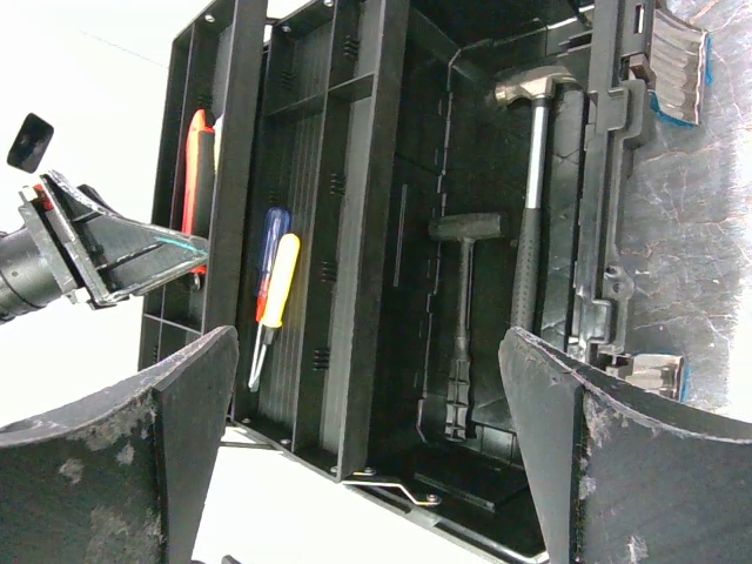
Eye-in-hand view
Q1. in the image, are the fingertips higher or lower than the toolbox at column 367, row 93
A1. The fingertips are lower in the image.

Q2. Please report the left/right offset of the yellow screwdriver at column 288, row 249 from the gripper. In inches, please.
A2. 2.7 inches to the left to line up with the yellow screwdriver at column 288, row 249.

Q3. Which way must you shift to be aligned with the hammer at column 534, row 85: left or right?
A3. Should be right.

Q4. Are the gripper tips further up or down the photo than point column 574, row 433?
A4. In the photo, the gripper tips appear further up.

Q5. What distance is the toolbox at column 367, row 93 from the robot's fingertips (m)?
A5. Around 0.254 metres, I'd say.

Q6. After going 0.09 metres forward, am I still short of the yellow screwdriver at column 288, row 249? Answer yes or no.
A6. Yes

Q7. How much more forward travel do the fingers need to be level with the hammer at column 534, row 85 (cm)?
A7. Around 28.3 centimetres to go.

